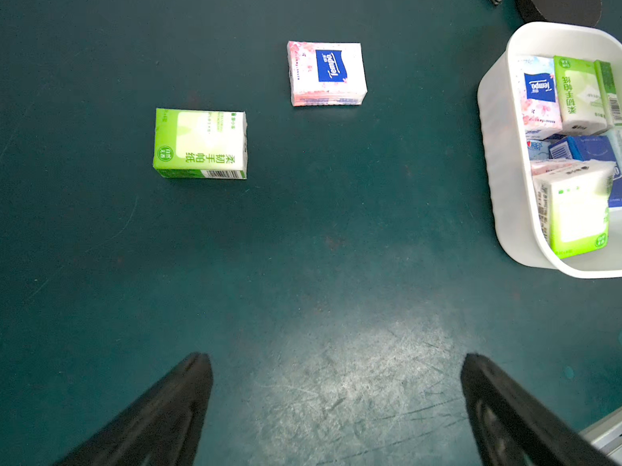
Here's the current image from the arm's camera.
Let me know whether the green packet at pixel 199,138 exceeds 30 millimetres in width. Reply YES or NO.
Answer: YES.
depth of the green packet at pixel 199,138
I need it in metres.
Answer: 0.229 metres.
